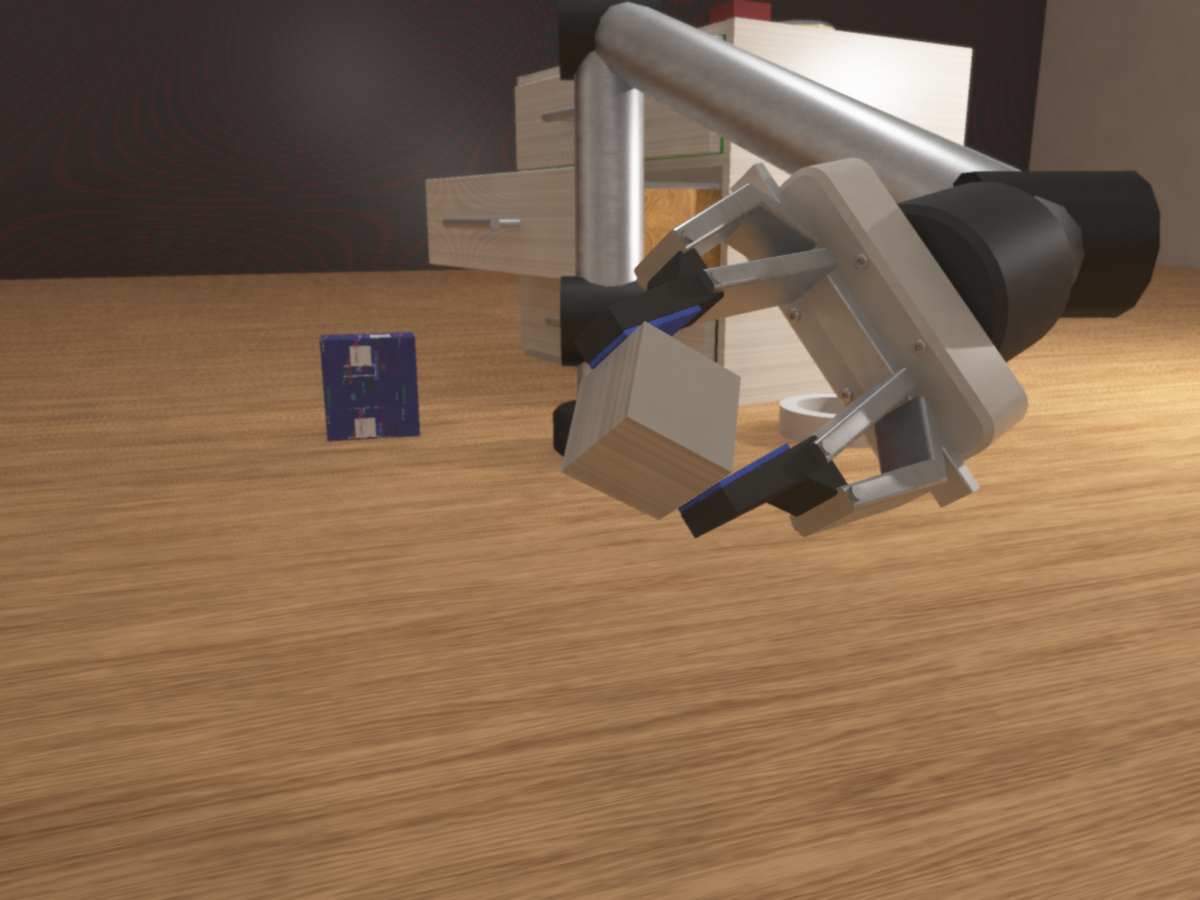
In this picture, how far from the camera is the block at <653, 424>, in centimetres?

About 22.0 cm.

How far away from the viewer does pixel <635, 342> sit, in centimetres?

Somewhere near 23.4 cm.

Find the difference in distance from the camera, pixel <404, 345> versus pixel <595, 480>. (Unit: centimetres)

I'd say 51.6 cm.

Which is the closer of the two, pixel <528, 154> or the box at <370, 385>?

Looks like the box at <370, 385>.

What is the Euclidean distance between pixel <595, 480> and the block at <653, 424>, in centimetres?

Estimated: 2.8 cm.

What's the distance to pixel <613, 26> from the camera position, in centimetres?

Close to 65.5 cm.

